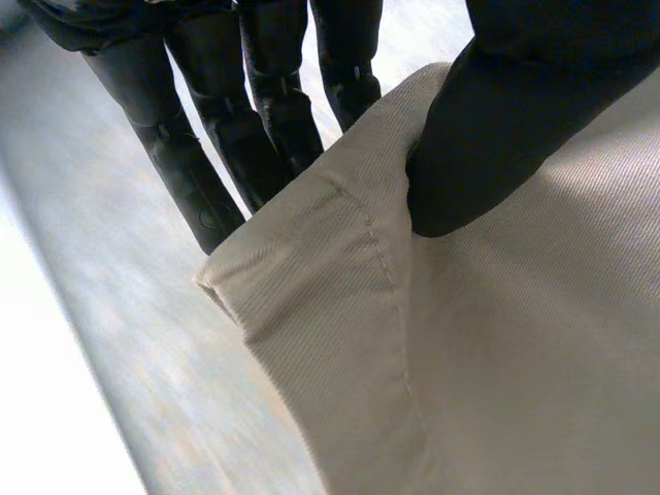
pixel (418, 22) depth from viewpoint (centimeters) = 72.6
pixel (395, 47) depth from viewpoint (centimeters) = 73.2
pixel (451, 35) depth from viewpoint (centimeters) = 70.1
distance between pixel (395, 47) and pixel (418, 22) (centimeters) = 6.1
